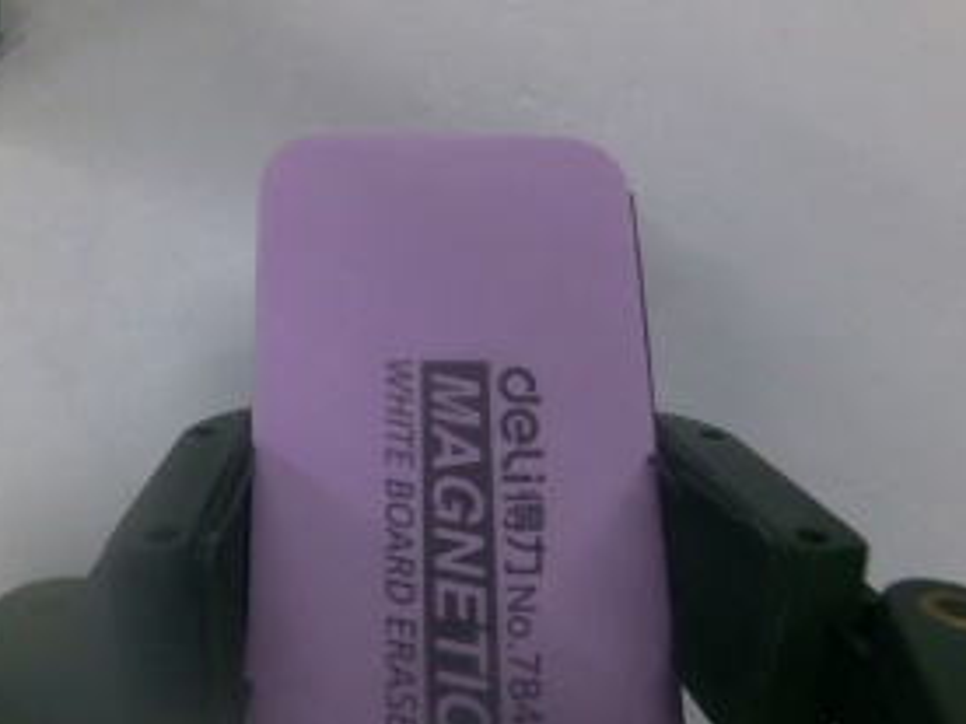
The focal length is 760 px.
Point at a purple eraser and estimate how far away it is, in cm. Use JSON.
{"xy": [467, 708], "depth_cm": 7.9}
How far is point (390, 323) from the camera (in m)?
0.087
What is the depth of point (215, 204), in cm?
14.7
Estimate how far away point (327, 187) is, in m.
0.088
